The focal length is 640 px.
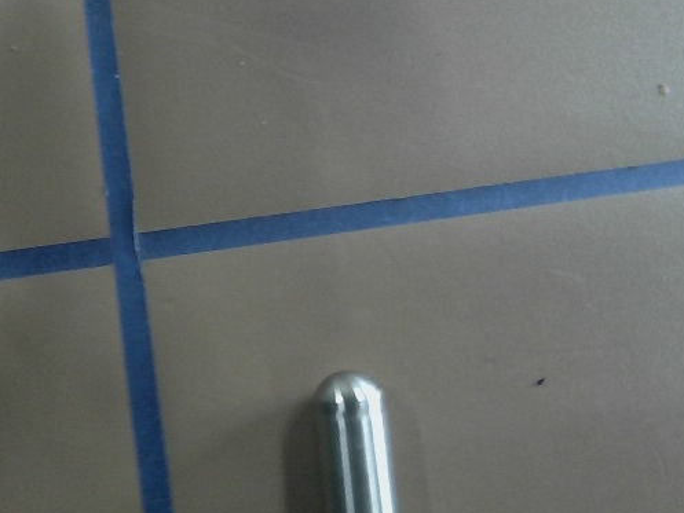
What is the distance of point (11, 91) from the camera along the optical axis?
222 mm

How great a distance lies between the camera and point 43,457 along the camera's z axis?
209 mm

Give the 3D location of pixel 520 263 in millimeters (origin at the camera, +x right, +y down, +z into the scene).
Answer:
(64, 2, 234)

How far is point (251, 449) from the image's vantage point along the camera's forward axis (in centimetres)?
21.6

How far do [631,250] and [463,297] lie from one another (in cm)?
6.5

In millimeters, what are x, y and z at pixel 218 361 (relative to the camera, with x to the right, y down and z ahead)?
(-42, 36, 219)

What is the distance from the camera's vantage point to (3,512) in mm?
206

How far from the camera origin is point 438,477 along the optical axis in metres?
0.222

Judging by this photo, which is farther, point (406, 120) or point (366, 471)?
point (406, 120)

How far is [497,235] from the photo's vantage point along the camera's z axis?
9.22 inches

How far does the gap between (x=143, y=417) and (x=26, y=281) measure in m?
0.062

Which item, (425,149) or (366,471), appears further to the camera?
(425,149)

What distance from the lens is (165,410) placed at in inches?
8.47

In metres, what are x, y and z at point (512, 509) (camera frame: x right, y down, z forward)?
(0.058, 0.086, 0.223)

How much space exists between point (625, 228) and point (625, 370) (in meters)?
0.051

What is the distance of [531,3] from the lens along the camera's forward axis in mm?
247

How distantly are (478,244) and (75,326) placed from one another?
0.144 metres

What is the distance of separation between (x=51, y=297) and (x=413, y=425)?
0.132 metres

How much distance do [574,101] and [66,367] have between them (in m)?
0.207

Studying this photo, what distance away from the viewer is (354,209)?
9.06 inches
